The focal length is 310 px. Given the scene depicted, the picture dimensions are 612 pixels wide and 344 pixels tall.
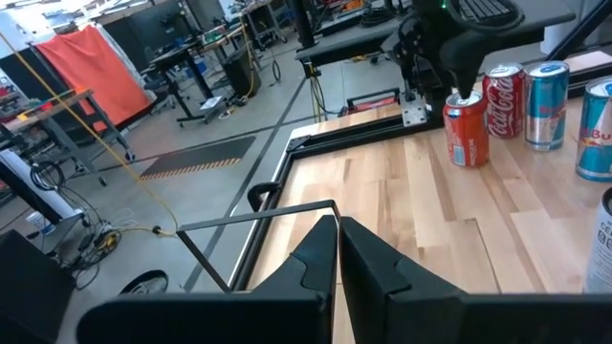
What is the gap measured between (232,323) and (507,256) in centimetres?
44.6

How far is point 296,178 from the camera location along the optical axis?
2.362 ft

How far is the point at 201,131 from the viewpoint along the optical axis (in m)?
4.192

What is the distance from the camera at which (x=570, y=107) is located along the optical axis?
57.2 cm

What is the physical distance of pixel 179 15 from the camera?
3.863 m

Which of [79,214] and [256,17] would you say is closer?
[79,214]

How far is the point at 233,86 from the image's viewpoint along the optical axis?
15.479 feet

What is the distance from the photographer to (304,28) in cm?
108.9

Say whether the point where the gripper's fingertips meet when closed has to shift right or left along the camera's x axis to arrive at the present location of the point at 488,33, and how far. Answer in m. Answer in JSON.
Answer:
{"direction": "right", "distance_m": 0.209}

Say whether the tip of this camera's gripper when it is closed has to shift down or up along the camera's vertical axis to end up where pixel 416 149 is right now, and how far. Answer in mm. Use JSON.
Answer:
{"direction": "up", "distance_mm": 72}

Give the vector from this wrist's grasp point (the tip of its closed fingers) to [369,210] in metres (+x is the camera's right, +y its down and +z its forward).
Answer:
(0.097, 0.044, 0.436)

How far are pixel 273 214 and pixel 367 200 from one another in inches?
11.12

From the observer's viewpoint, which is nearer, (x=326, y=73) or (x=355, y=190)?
(x=355, y=190)

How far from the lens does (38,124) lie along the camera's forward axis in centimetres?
342.1

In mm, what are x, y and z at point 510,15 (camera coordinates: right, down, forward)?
(548, -434, 834)

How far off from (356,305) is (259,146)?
3.109 metres

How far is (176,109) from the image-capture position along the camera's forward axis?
5.429 meters

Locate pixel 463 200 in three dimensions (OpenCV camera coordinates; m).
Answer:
(0.245, 0.040, 0.488)

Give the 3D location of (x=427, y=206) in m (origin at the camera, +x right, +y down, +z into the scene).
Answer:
(0.194, 0.052, 0.504)

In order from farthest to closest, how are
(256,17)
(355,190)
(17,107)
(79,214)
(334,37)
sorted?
(256,17) → (17,107) → (79,214) → (334,37) → (355,190)

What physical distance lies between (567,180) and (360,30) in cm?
83.1

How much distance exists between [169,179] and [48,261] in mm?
1293

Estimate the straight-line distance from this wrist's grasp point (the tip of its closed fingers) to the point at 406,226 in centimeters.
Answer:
40.9

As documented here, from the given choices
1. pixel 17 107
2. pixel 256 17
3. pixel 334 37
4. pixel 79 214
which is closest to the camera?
pixel 334 37

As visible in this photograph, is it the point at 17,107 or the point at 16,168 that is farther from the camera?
the point at 17,107

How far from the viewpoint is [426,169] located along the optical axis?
57.8 cm

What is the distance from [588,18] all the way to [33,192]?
3.818 meters
